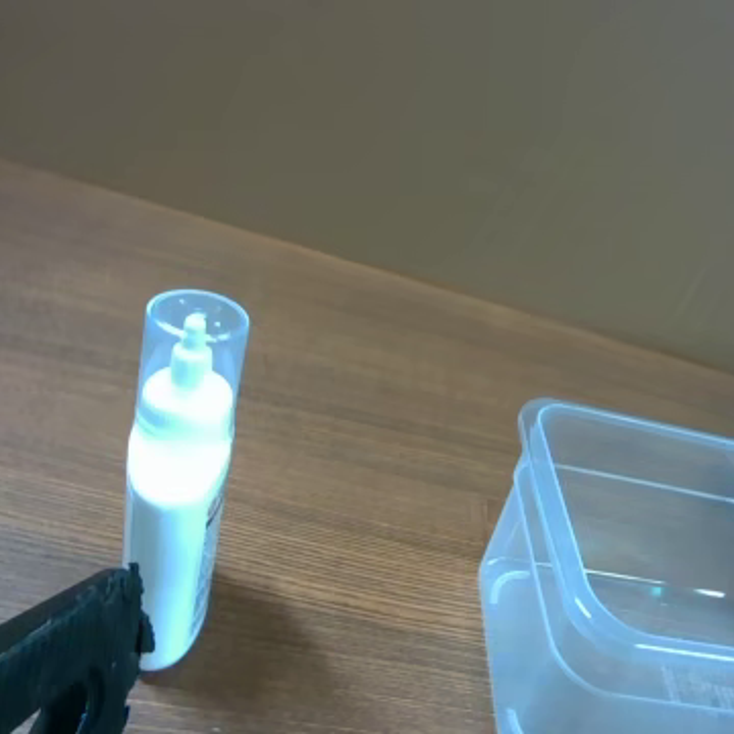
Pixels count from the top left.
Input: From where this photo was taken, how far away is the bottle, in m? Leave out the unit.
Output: 0.198
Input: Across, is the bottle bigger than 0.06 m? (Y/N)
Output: N
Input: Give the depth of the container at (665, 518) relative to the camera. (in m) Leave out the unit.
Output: 0.345
